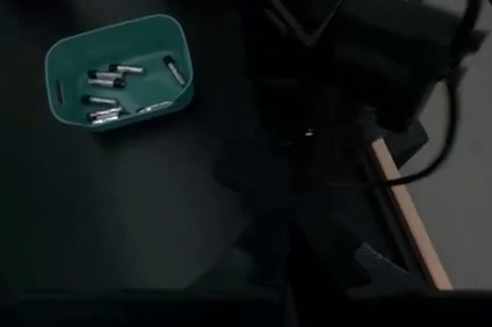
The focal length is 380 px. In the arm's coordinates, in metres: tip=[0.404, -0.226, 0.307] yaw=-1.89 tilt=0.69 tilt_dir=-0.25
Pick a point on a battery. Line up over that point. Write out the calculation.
Battery: at (167, 60)
Spot straight below the gripper: (270, 258)
Offset right in the picture ~ -0.120 m
Offset up in the picture ~ 0.230 m
Picture right, in the arm's axes = (cos(yaw), sin(yaw)) = (cos(-1.89), sin(-1.89)) = (-0.314, -0.949)
Picture up, in the arm's axes = (-sin(yaw), cos(yaw)) = (0.949, -0.314)
Move = offset right * picture right + offset up * picture up = -0.120 * (-0.314, -0.949) + 0.230 * (0.949, -0.314) = (0.256, 0.042) m
New position = tip + move = (0.404, -0.226) + (0.256, 0.042) = (0.660, -0.184) m
Distance to move = sqrt(0.256**2 + 0.042**2) = 0.259 m
Already lined up (within 0.02 m)? 0.259 >= 0.02, so no
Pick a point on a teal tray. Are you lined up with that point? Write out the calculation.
Teal tray: at (134, 43)
Spot straight below the gripper: (270, 258)
Offset right in the picture ~ -0.157 m
Offset up in the picture ~ 0.243 m
Picture right, in the arm's axes = (cos(yaw), sin(yaw)) = (cos(-1.89), sin(-1.89)) = (-0.314, -0.949)
Picture up, in the arm's axes = (-sin(yaw), cos(yaw)) = (0.949, -0.314)
Move = offset right * picture right + offset up * picture up = -0.157 * (-0.314, -0.949) + 0.243 * (0.949, -0.314) = (0.280, 0.073) m
New position = tip + move = (0.404, -0.226) + (0.280, 0.073) = (0.684, -0.153) m
Distance to move = sqrt(0.280**2 + 0.073**2) = 0.289 m
Lined up (within 0.02 m)? 0.289 >= 0.02, so no
